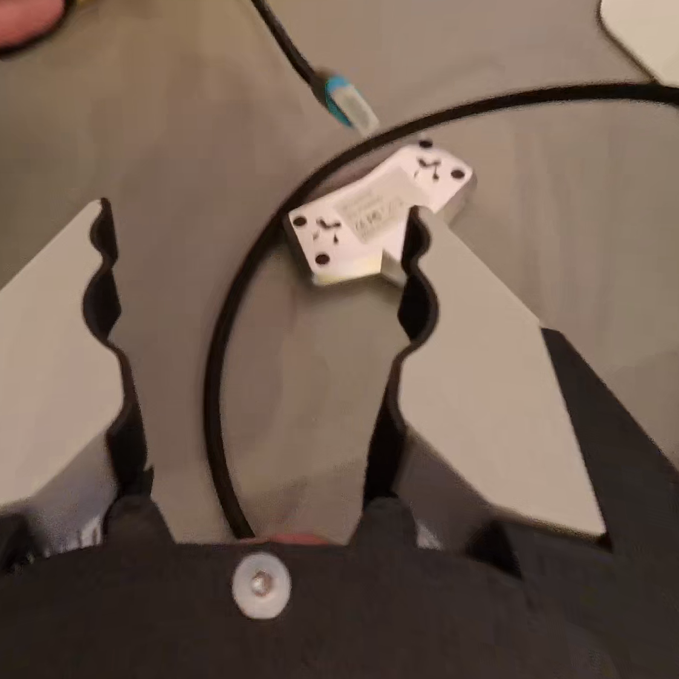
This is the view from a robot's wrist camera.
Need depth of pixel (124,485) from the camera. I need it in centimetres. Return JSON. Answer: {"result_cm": 7.6}
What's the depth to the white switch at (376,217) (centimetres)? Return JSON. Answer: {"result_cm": 23.4}
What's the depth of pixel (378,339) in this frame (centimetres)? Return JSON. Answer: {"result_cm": 24.5}
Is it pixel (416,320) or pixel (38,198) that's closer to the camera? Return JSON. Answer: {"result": "pixel (416,320)"}
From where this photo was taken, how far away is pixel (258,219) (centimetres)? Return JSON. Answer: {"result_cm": 25.2}
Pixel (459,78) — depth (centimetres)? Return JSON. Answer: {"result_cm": 27.5}
